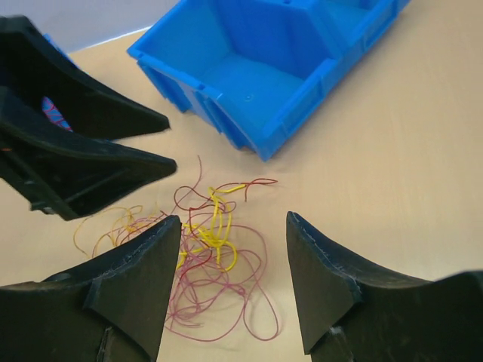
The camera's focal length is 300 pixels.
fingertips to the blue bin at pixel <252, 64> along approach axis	0.364 meters
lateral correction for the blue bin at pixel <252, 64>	Right
